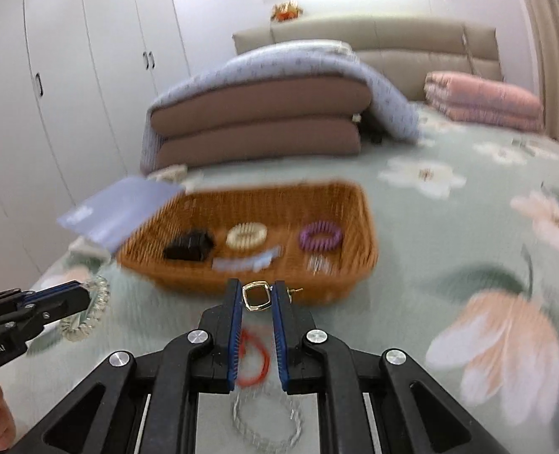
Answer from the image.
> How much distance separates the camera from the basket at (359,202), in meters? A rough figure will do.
About 0.29 m.
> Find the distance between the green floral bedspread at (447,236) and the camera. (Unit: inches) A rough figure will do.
About 12 in.
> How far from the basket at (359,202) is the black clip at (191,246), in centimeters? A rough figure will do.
About 20 cm.
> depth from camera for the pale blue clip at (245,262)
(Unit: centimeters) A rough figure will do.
About 29 cm.
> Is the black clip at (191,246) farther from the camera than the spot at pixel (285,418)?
Yep.
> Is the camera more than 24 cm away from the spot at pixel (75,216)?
Yep.
